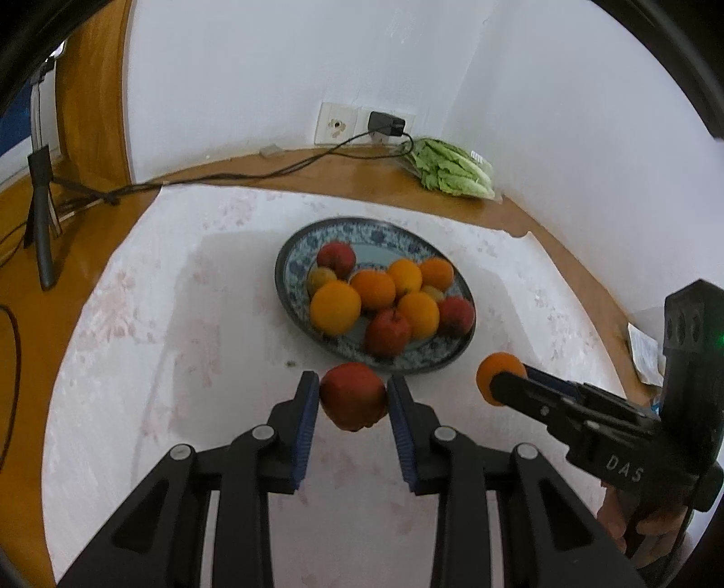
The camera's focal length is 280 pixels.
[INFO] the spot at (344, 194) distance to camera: 14.1 inches
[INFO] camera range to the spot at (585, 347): 10.7 inches
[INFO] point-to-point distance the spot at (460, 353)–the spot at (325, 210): 8.8 inches
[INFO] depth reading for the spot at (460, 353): 7.6 inches
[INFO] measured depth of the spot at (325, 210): 12.4 inches
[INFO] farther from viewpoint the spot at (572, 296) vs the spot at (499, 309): The spot at (572, 296)
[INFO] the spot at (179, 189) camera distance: 11.1 inches
